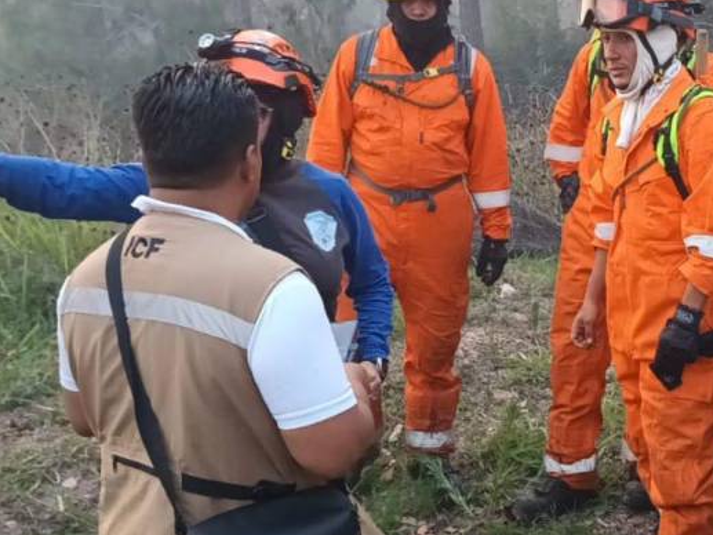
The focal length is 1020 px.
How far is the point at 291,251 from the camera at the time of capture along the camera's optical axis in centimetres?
261

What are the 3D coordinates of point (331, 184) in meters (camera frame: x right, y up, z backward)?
(-0.07, 0.24, -2.86)

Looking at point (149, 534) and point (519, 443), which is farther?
point (519, 443)

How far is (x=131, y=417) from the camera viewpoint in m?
1.88

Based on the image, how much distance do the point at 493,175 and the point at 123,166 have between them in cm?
198

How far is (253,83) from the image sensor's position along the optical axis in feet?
8.94

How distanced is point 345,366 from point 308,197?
2.68ft

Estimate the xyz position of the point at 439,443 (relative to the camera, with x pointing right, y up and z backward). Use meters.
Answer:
(0.36, -0.77, -4.49)

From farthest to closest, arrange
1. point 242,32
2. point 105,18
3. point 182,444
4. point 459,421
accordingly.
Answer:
point 105,18 → point 459,421 → point 242,32 → point 182,444

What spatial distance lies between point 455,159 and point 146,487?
8.65 feet

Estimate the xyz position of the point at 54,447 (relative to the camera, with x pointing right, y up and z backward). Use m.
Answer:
(-1.45, -0.86, -4.90)

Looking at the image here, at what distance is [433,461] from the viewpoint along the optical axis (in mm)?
4440

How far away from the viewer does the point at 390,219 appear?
422 cm

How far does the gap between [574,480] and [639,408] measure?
85 cm

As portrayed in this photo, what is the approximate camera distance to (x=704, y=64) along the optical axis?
11.0 ft

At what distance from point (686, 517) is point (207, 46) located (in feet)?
6.57

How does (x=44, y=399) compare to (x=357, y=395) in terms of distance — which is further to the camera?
(x=44, y=399)

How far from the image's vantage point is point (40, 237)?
6.64m

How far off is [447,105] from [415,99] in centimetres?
13

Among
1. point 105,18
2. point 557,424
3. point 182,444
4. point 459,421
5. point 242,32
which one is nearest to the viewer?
point 182,444

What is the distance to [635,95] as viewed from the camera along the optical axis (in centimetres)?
321

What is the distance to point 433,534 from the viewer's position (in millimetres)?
4170

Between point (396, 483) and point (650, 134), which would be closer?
point (650, 134)
